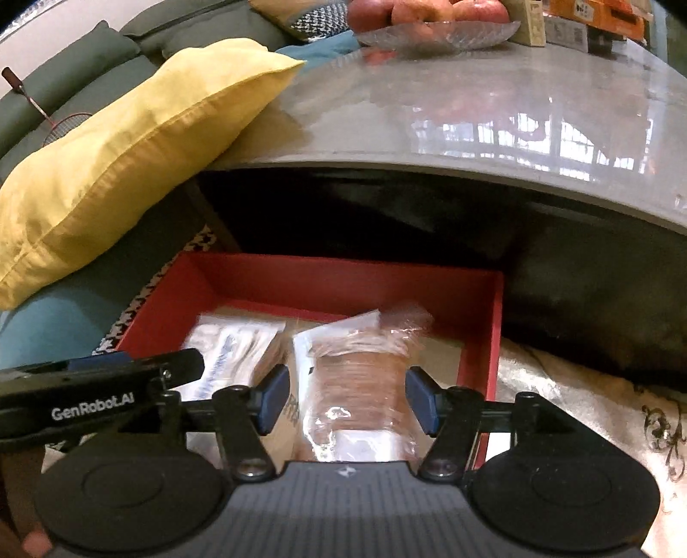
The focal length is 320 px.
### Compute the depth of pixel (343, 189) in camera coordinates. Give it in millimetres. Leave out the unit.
187

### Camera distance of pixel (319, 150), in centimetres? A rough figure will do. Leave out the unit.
17

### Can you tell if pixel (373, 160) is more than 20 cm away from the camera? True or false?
false

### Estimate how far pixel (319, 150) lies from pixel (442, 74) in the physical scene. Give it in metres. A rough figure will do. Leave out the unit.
0.17

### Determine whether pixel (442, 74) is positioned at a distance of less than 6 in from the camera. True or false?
false

